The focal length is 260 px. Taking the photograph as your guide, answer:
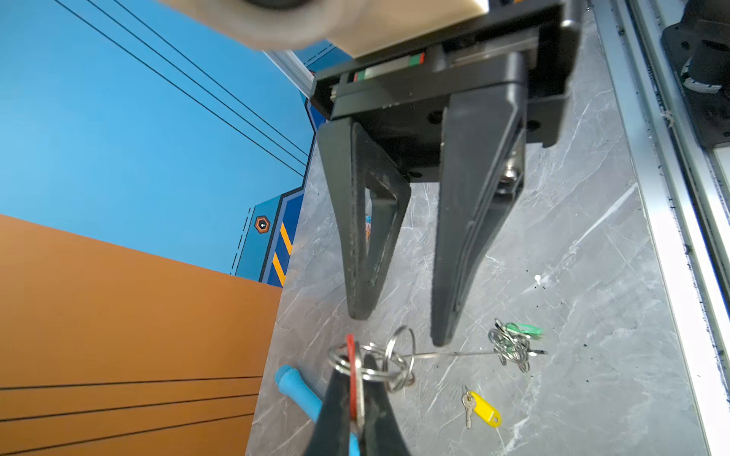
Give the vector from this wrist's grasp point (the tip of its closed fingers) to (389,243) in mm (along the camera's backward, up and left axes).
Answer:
(-39, 41, -18)

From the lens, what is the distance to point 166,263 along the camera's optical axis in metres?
0.50

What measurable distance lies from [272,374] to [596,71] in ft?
2.80

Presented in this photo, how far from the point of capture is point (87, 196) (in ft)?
1.39

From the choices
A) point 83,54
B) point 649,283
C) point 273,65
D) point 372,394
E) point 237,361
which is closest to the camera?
point 372,394

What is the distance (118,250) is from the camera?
1.465 feet

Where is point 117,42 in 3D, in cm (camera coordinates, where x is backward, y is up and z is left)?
(-47.3, 31.4, 44.0)

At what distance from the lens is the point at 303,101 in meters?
0.85

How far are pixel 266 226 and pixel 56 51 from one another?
0.45 meters

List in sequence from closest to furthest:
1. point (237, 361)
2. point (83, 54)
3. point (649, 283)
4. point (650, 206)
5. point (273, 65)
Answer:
point (649, 283) < point (650, 206) < point (83, 54) < point (237, 361) < point (273, 65)

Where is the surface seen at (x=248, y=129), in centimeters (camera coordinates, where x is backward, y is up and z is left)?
(-67.3, 23.2, 28.3)

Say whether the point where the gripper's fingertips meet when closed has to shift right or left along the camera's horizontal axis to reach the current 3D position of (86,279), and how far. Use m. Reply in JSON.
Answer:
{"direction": "left", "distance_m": 0.432}

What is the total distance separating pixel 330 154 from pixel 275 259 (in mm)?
634

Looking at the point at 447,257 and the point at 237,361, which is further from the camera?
the point at 237,361

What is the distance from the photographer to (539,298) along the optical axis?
36.6 centimetres

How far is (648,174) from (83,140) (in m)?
0.86

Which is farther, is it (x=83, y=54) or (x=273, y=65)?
(x=273, y=65)

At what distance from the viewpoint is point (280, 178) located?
2.422 feet

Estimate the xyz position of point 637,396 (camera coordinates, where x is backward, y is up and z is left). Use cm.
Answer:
(-28.5, -18.0, -31.4)

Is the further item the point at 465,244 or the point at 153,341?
the point at 153,341

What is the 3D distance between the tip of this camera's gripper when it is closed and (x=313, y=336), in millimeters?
532

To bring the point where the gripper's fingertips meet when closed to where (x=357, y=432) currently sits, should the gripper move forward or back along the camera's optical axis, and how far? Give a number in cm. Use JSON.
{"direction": "back", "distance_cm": 3.2}

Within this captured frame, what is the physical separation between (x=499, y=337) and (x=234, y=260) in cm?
55.5

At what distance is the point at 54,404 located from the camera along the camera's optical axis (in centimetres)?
37.3

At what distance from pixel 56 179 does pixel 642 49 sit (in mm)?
939

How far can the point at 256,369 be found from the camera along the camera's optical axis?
624 mm

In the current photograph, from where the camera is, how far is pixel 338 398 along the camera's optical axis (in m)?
0.07
